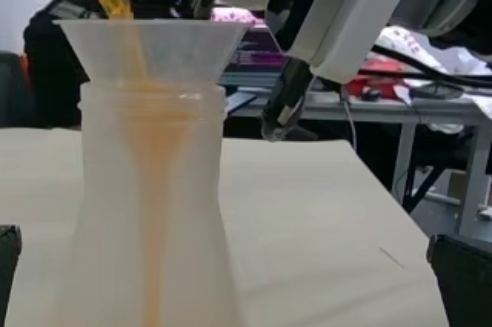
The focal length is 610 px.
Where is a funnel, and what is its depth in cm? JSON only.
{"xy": [180, 49], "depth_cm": 15.3}
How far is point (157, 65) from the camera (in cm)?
15.4
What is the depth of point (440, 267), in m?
0.101
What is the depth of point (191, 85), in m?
0.160
